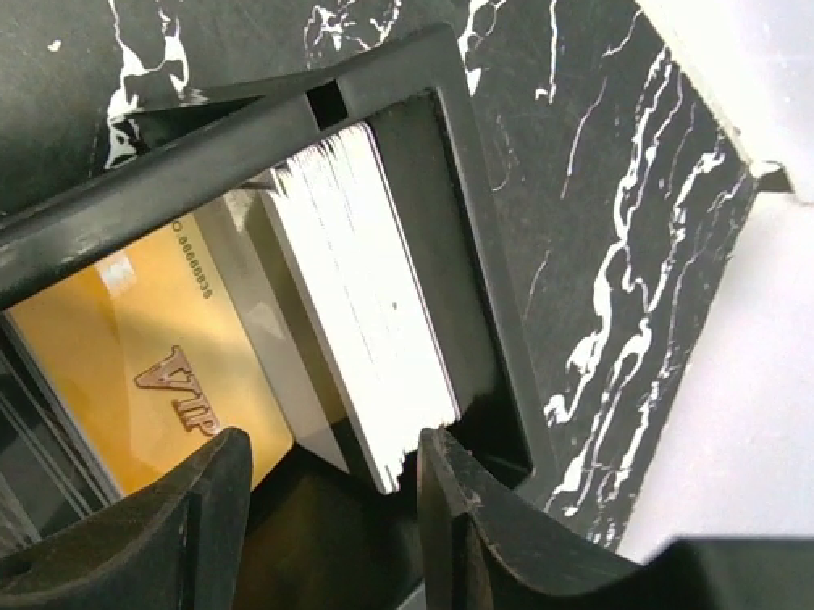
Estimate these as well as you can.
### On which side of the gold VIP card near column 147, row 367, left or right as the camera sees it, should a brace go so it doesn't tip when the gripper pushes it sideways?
Left.

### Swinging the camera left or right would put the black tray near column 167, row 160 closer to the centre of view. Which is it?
Left.

